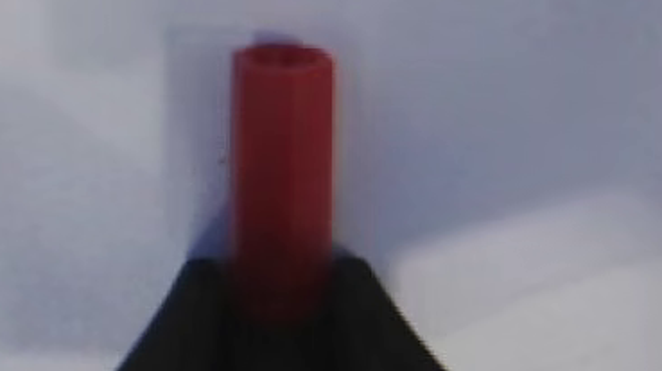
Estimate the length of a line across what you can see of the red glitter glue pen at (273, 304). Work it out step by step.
Actual size ≈ 1.1 cm
Edge pixels: (231, 304), (317, 305)
Size in the image = √((317 − 231)² + (305 − 304)²) = 86 px
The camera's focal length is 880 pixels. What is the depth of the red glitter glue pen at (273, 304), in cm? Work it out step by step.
Depth = focal length × actual size / size in the image = 880 × 1.1 / 86 = 11.3 cm
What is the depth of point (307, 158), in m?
0.106
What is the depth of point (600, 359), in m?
0.125
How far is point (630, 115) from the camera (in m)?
0.111
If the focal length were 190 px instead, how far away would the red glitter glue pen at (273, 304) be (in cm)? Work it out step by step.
Depth = focal length × actual size / size in the image = 190 × 1.1 / 86 = 2.4 cm
